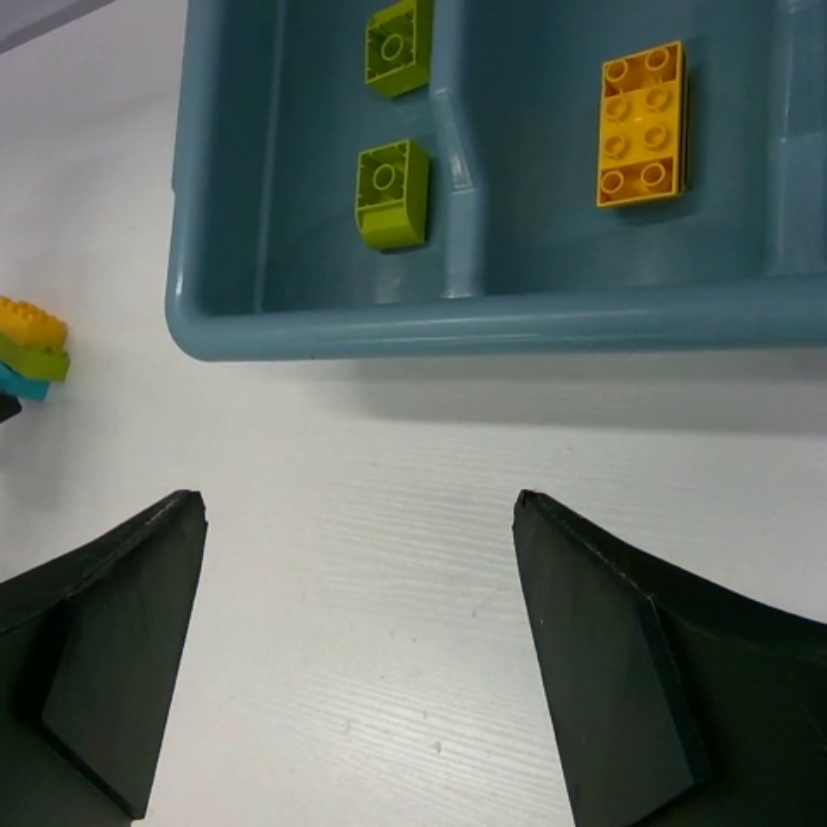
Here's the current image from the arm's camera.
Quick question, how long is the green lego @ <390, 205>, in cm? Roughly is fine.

5

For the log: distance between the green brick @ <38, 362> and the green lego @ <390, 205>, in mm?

313

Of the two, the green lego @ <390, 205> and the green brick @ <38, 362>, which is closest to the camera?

green lego

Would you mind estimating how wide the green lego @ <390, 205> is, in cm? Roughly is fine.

4

